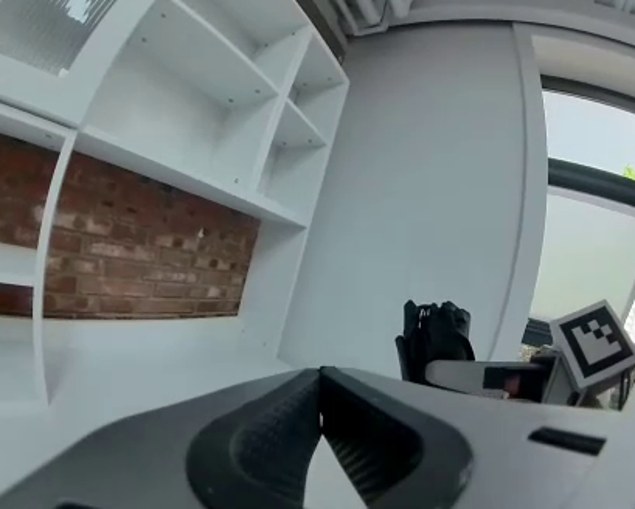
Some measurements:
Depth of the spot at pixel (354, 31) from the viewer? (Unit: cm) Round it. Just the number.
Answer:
103
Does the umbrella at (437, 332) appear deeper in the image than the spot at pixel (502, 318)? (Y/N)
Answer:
N
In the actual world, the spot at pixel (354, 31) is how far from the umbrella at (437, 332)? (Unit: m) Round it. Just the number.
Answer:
1.59
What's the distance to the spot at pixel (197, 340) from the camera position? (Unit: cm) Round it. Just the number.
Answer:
75
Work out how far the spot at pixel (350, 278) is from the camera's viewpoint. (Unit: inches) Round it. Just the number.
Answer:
41
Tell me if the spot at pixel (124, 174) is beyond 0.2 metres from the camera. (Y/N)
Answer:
Y
